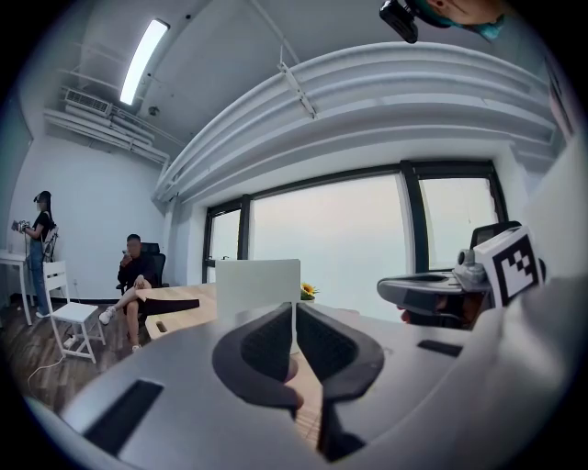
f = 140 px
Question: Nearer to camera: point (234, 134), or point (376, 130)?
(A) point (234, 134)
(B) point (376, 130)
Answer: B

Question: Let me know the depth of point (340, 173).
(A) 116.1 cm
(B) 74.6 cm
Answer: A

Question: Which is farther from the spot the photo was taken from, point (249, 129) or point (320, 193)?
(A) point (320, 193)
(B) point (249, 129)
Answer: A

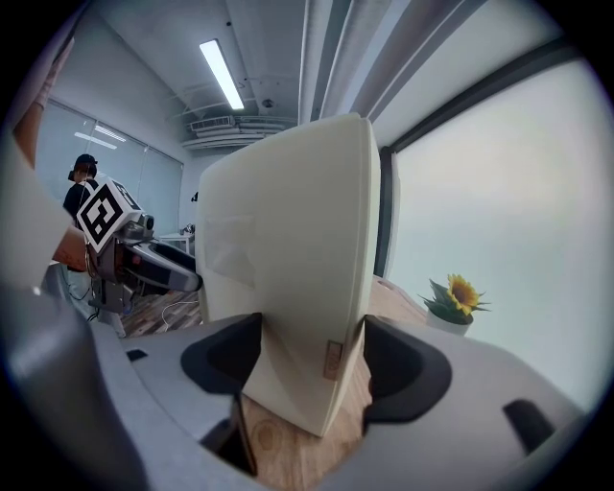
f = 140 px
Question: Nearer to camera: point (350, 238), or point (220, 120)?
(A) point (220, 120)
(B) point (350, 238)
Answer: B

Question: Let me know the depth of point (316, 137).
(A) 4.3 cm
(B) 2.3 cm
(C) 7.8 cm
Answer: C

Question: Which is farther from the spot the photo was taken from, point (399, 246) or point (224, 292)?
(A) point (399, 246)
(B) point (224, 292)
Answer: A

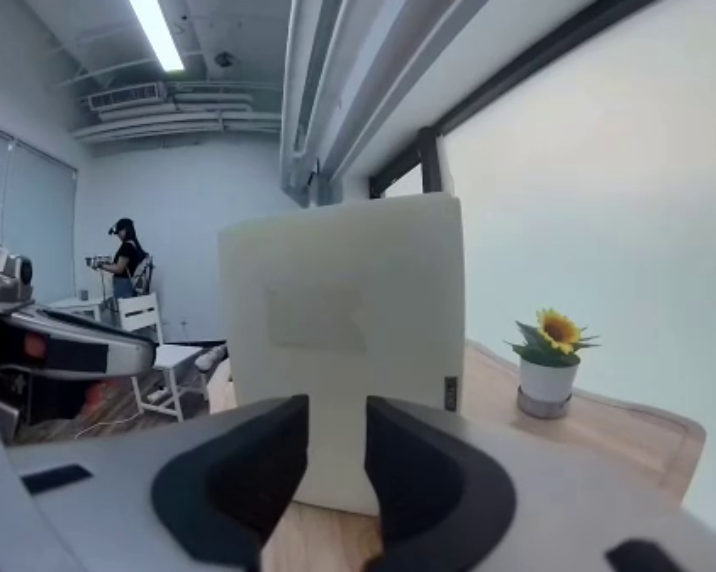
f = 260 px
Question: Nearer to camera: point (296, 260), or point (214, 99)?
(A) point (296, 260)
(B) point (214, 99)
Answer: A

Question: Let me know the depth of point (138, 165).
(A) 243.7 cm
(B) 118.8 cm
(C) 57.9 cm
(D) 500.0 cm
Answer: A

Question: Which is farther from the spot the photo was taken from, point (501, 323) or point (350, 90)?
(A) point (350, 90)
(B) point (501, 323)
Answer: A

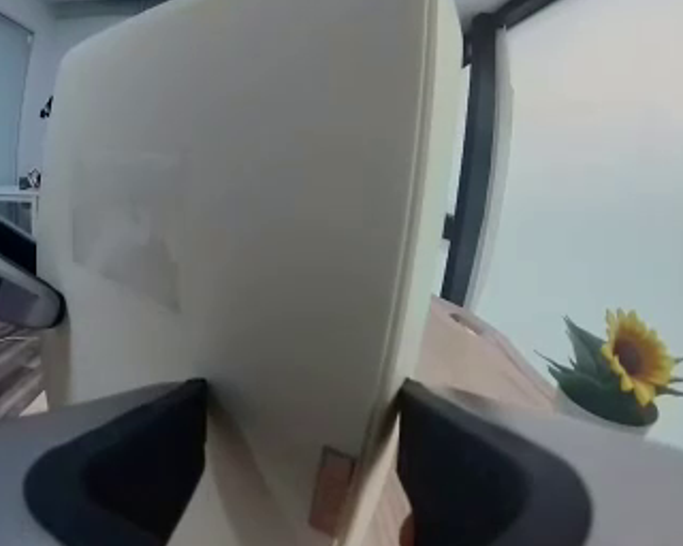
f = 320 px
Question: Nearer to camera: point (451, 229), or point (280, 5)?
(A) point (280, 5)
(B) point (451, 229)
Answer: A

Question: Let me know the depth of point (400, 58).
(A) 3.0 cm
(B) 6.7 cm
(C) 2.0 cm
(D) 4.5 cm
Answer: B

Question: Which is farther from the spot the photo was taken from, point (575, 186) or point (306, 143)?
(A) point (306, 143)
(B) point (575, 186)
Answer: B

